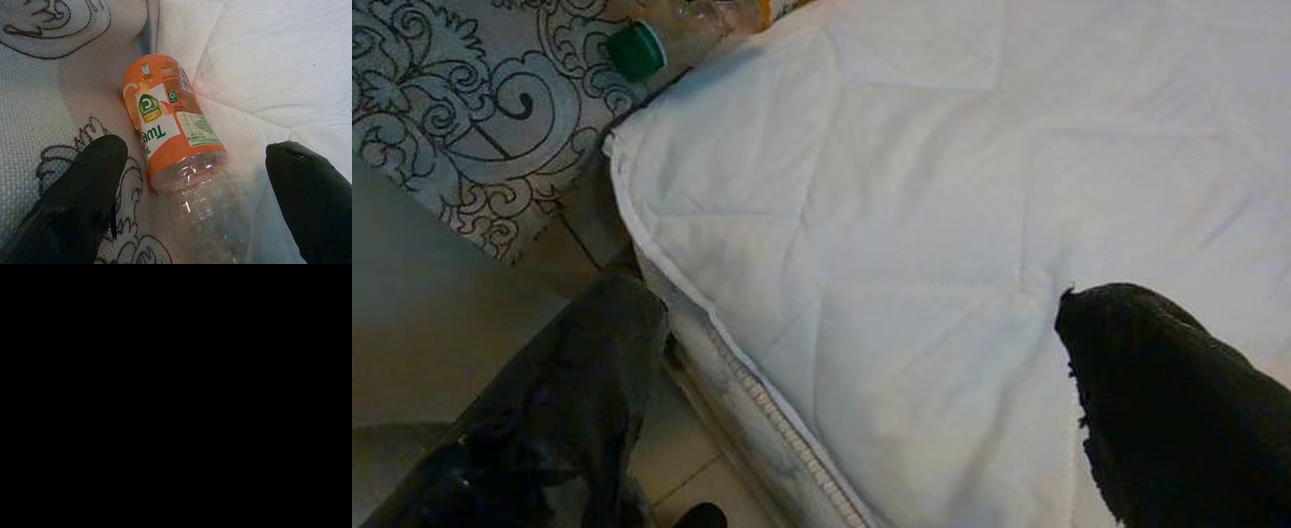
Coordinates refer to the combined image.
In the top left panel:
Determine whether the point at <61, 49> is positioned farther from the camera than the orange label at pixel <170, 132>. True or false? False
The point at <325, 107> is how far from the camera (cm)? Approximately 13.9 cm.
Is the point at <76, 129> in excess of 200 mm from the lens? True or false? False
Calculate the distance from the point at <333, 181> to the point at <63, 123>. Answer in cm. Roughly 10.1 cm in a straight line.
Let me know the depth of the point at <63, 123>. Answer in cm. The point at <63, 123> sits about 9.5 cm away.
